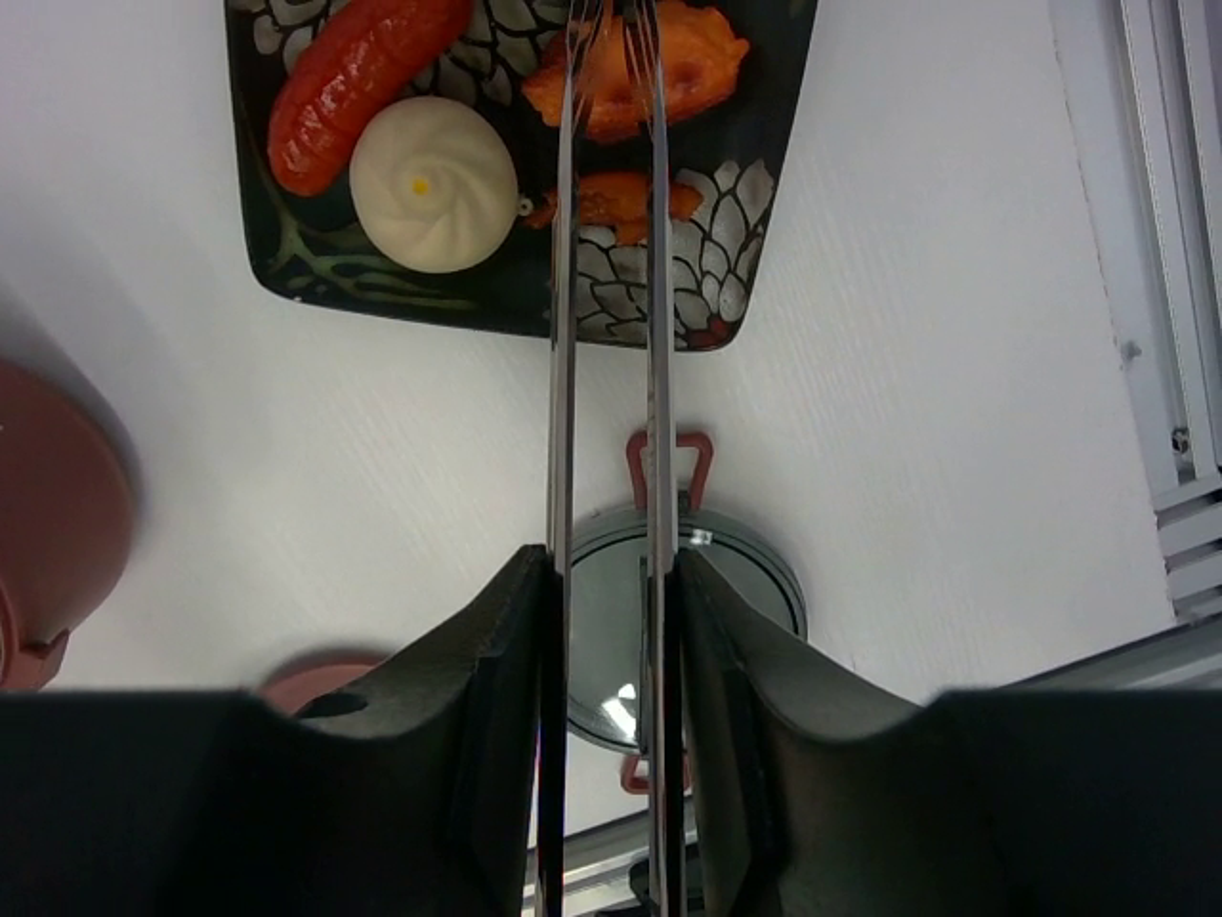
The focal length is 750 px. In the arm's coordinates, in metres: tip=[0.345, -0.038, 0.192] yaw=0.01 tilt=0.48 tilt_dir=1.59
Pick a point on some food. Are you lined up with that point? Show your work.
Food: pixel (375, 42)
Where the gripper would land: (617, 349)
Offset right in the image ≈ -0.078 m
Offset up in the image ≈ 0.112 m
Image right, in the arm's axes = (cos(yaw), sin(yaw)) = (cos(0.01), sin(0.01)) = (1.000, 0.010)
Image up, in the arm's axes = (-sin(yaw), cos(yaw)) = (-0.010, 1.000)
Move = offset right × image right + offset up × image up = -0.078 × (1.000, 0.010) + 0.112 × (-0.010, 1.000) = (-0.079, 0.111) m
New position = tip + move = (0.345, -0.038) + (-0.079, 0.111) = (0.266, 0.073) m
Length of the move = √((-0.079)² + 0.111²) = 0.136 m
Lined up (within 0.02 m)? 0.136 ≥ 0.02, so no
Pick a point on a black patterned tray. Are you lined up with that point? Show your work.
Black patterned tray: pixel (312, 256)
Where the gripper would land: (617, 349)
Offset right in the image ≈ -0.116 m
Offset up in the image ≈ 0.042 m
Image right, in the arm's axes = (cos(yaw), sin(yaw)) = (cos(0.01), sin(0.01)) = (1.000, 0.010)
Image up, in the arm's axes = (-sin(yaw), cos(yaw)) = (-0.010, 1.000)
Move = offset right × image right + offset up × image up = -0.116 × (1.000, 0.010) + 0.042 × (-0.010, 1.000) = (-0.116, 0.041) m
New position = tip + move = (0.345, -0.038) + (-0.116, 0.041) = (0.229, 0.003) m
Length of the move = √((-0.116)² + 0.041²) = 0.123 m
Lined up (within 0.02 m)? 0.123 ≥ 0.02, so no
